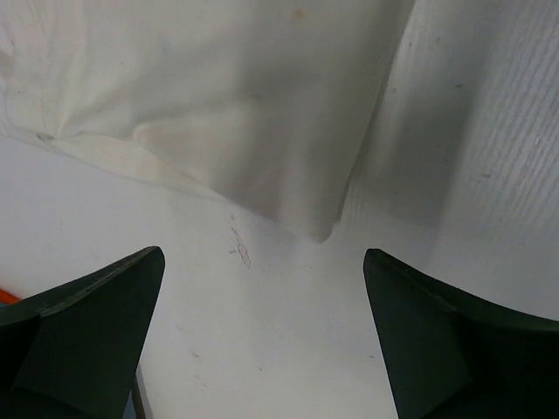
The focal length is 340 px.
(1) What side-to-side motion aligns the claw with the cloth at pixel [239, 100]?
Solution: Left by 13 mm
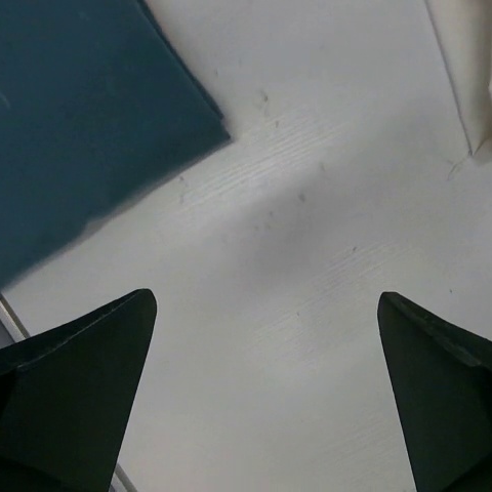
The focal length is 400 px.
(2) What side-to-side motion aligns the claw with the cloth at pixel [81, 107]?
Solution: Left by 136 mm
